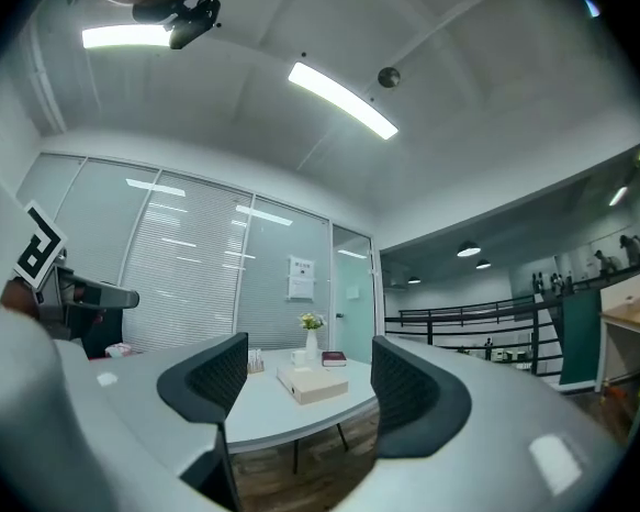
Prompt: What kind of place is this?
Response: An office-like room with glass partitions

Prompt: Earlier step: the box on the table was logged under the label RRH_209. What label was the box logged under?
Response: RRH_209

Prompt: Between the spot at pixel (425, 201) and the beige box at pixel (315, 386), how far is it? No need to be exact. Tell me briefly.
Response: I get 2.6 meters.

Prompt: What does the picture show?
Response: A fisheye view of a white table holding a flower vase, a box and other small items, with gripper jaws in front and glass partitions with blinds behind.

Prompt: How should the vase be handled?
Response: Grip it gently and keep it upright

